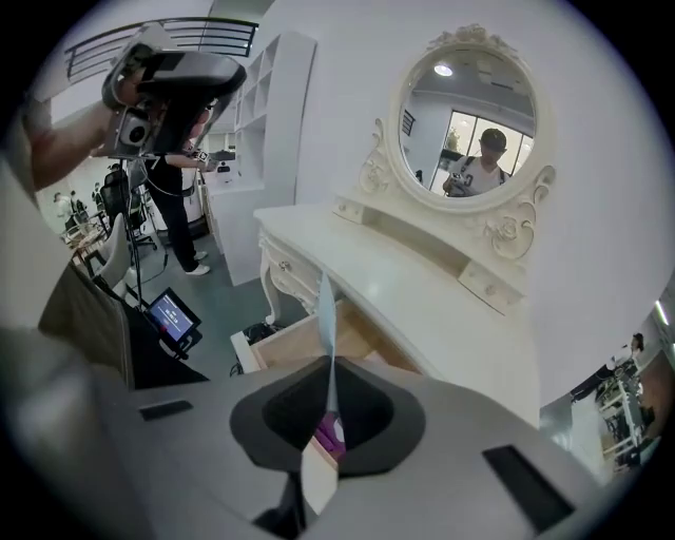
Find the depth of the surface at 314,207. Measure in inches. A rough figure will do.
27 in.
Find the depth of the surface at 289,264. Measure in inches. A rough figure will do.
19 in.
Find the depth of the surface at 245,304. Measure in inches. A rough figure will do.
45 in.
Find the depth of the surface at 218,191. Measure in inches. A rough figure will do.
34 in.
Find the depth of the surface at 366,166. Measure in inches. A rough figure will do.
23 in.
